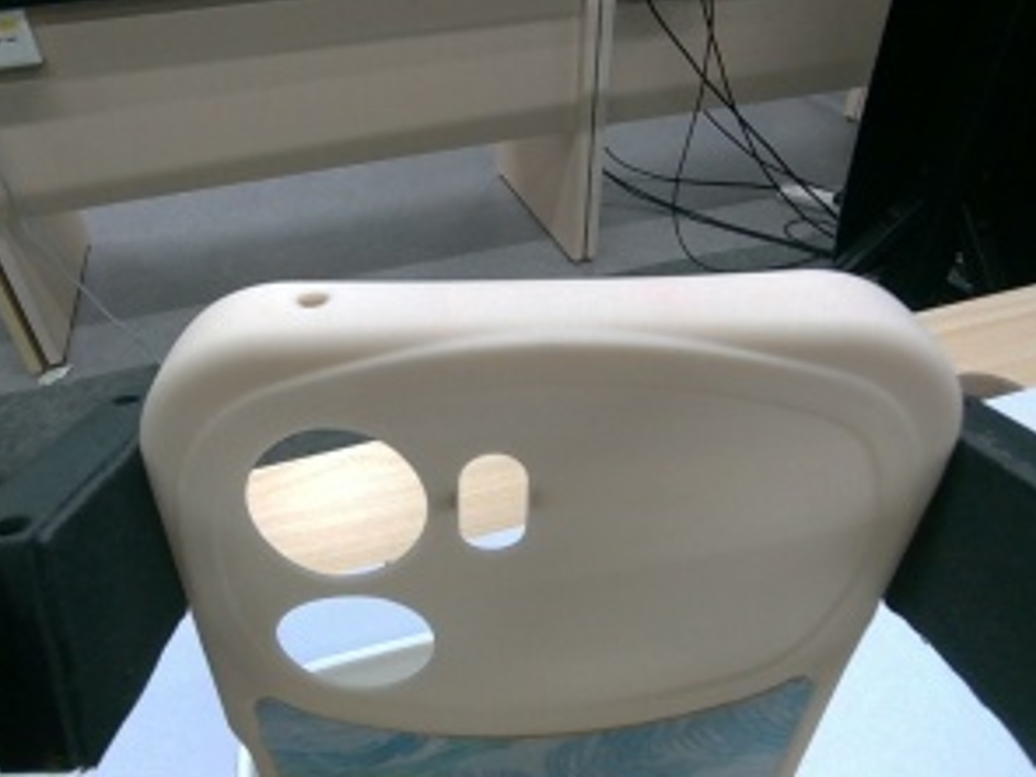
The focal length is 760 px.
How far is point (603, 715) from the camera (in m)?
0.092
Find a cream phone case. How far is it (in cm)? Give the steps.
Location: (547, 516)
Edge pixels: (166, 523), (915, 523)
Size in the image = 915 - 166 = 749 px
Actual size ≈ 8.0 cm
Distance = focal length * actual size / size in the image = 760 * 8.0 / 749 = 8.1 cm
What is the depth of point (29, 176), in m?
1.355
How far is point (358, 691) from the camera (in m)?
0.090
